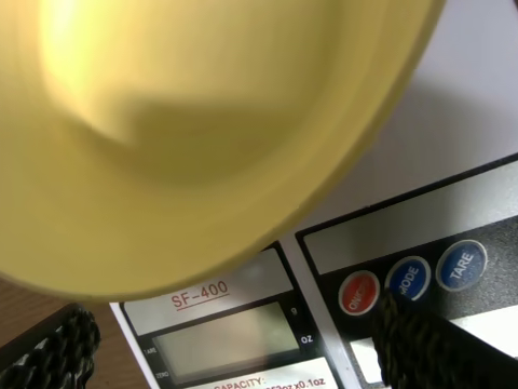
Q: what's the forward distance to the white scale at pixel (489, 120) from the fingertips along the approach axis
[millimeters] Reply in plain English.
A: The axial distance from the jaws to the white scale at pixel (489, 120) is 18 mm.
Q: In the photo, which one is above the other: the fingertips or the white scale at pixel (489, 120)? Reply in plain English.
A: The white scale at pixel (489, 120) appears above the fingertips in the photo.
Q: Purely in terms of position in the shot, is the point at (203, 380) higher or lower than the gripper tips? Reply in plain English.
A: In the shot, the point at (203, 380) appears lower than the gripper tips.
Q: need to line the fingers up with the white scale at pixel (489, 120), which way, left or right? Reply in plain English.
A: Aligning the TCP with the white scale at pixel (489, 120) requires a shift to the right.
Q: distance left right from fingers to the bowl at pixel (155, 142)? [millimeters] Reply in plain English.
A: Centering the tool tip on the bowl at pixel (155, 142) calls for a sideways translation of 22 mm left.
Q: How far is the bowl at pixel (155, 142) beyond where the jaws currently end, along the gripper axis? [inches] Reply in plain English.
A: Only counting the approach direction, the bowl at pixel (155, 142) is forward of the fingertip plane by 1.2 in.
